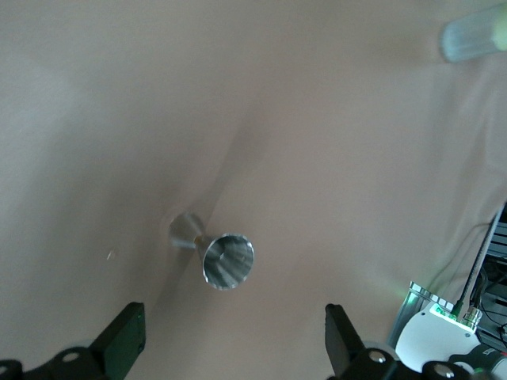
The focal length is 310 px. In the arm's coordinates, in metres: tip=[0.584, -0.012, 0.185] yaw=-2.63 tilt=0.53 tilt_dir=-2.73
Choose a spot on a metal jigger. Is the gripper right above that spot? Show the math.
Metal jigger: pixel (226, 255)
Spot straight below the gripper: (156, 230)
Gap right in the image ≈ 0.042 m
Gap up in the image ≈ -0.010 m
Image right, in the arm's axes = (cos(yaw), sin(yaw)) = (cos(-2.63), sin(-2.63)) = (-0.872, -0.490)
Image up, in the arm's axes = (-sin(yaw), cos(yaw)) = (0.490, -0.872)
Move = gap right · image right + gap up · image up = 0.042 · (-0.872, -0.490) + (-0.010) · (0.490, -0.872) = (-0.042, -0.012) m
New position = tip + move = (0.584, -0.012) + (-0.042, -0.012) = (0.542, -0.024) m
Distance to move = √((-0.042)² + (-0.012)²) = 0.044 m
Lined up (within 0.02 m)? 0.044 ≥ 0.02, so no
